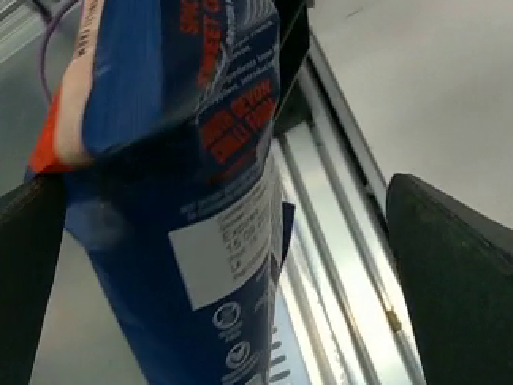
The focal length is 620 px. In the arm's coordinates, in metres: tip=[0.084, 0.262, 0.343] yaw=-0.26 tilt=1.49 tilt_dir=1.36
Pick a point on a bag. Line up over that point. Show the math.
Bag: at (159, 125)
Going straight down, the gripper lands at: (223, 182)
Gap right in the image ≈ 0.002 m
Gap up in the image ≈ 0.000 m
Image right, in the arm's axes = (cos(yaw), sin(yaw)) = (cos(-0.26), sin(-0.26)) = (0.966, -0.257)
Image up, in the arm's axes = (-sin(yaw), cos(yaw)) = (0.257, 0.966)
Move = gap right × image right + gap up × image up = 0.002 × (0.966, -0.257) + 0.000 × (0.257, 0.966) = (0.002, -0.001) m
Target = tip + move = (0.084, 0.262) + (0.002, -0.001) = (0.086, 0.261) m
Distance to move = √(0.002² + (-0.001)²) = 0.002 m
Lined up already (within 0.02 m)? 0.002 < 0.02, so yes
